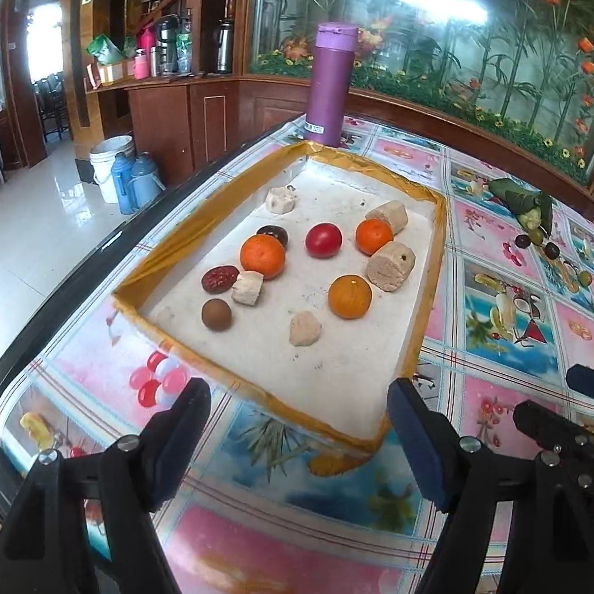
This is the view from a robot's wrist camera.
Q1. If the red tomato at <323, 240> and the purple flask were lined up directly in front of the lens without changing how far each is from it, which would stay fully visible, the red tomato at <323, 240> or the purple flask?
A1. the red tomato

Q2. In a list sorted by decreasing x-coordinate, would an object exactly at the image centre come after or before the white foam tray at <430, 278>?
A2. after

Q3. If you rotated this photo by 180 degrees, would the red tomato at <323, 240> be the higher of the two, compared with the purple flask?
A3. yes

